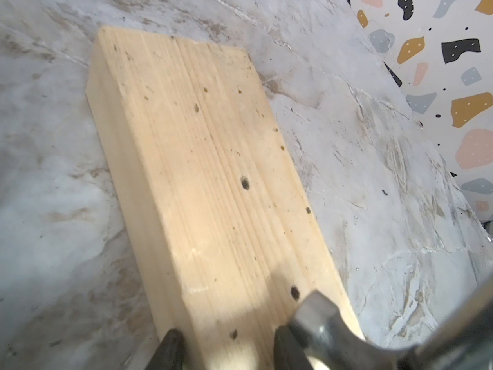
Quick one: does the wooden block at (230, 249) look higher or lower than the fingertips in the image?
higher
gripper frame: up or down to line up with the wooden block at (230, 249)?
up
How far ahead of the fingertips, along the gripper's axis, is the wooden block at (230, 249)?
17 mm
